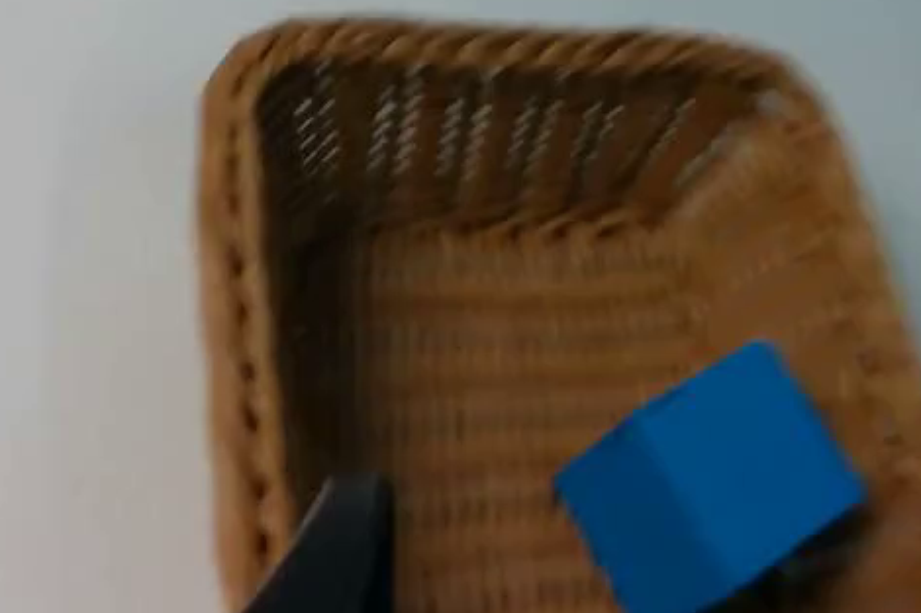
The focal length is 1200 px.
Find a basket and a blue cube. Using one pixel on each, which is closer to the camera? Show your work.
Basket: at (484, 49), depth ≈ 34.4 cm
Blue cube: at (710, 484), depth ≈ 30.7 cm
Comparison: 30.7 < 34.4
Answer: blue cube
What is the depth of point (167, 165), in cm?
37.0
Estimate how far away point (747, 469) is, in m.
0.313
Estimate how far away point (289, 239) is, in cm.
35.5
